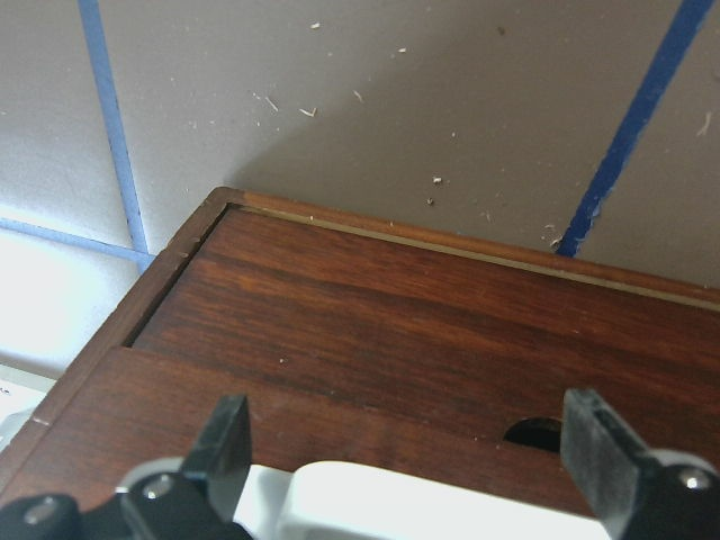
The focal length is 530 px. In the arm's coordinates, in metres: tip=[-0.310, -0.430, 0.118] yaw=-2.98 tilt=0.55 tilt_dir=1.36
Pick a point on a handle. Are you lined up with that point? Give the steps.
Handle: pixel (383, 495)
Spot straight below the gripper: (452, 184)
Gap right in the image ≈ -0.004 m
Gap up in the image ≈ -0.029 m
Image right, in the arm's axes = (cos(yaw), sin(yaw)) = (cos(-2.98), sin(-2.98)) = (-0.987, -0.161)
Image up, in the arm's axes = (-sin(yaw), cos(yaw)) = (0.161, -0.987)
Move = gap right * image right + gap up * image up = -0.004 * (-0.987, -0.161) + (-0.029) * (0.161, -0.987) = (-0.001, 0.029) m
Goal = tip + move = (-0.310, -0.430) + (-0.001, 0.029) = (-0.311, -0.401) m
Distance to move = sqrt((-0.001)^2 + 0.029^2) = 0.029 m
Lined up (within 0.02 m)? 0.029 >= 0.02, so no
